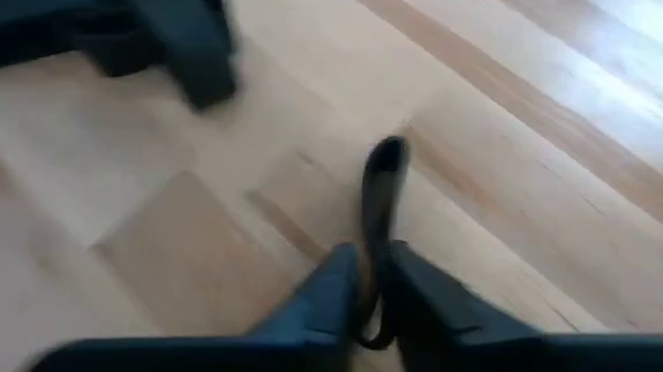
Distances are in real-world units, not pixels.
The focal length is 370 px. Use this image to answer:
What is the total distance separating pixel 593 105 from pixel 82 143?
0.186 metres

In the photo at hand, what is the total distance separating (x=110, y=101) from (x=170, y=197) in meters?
0.044

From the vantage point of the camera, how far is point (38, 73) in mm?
137

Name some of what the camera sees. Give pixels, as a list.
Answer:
- black rubber band (381,188)

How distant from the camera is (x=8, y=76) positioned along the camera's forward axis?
0.136m

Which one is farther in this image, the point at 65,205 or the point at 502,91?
the point at 502,91

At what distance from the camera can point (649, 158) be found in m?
0.134

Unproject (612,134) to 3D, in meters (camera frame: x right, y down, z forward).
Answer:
(0.105, -0.019, 0.137)

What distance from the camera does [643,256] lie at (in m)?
0.121

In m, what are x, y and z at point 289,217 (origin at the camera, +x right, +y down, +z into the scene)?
(-0.013, 0.010, 0.122)

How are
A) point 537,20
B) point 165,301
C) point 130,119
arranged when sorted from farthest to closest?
point 537,20, point 130,119, point 165,301

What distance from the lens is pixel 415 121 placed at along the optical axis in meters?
0.136

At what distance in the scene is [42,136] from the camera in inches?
5.05

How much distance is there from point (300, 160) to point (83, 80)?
3.33 inches

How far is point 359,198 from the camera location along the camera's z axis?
12.5 cm

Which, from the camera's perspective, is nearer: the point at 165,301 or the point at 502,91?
the point at 165,301

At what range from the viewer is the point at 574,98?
14.2 cm

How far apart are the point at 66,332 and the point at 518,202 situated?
14.6cm
